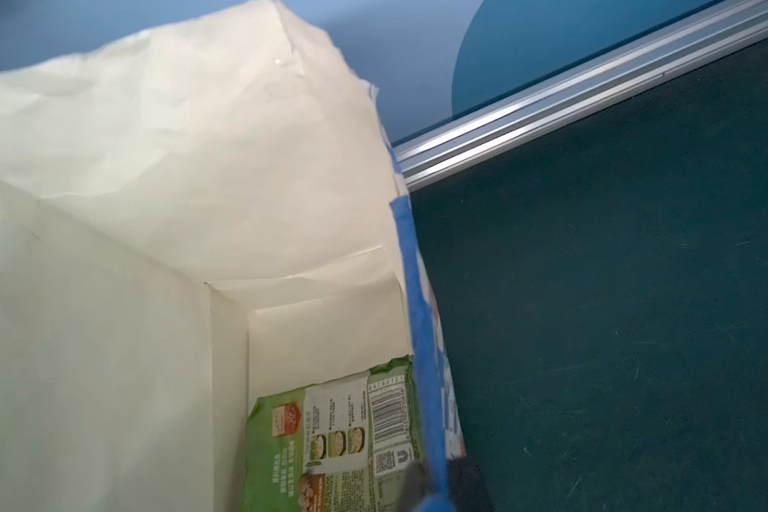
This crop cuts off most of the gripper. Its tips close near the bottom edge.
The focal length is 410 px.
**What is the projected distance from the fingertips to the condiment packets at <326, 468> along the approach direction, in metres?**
0.121 metres

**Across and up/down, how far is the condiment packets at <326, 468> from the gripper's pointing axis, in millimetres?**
65 millimetres to the left, 146 millimetres down

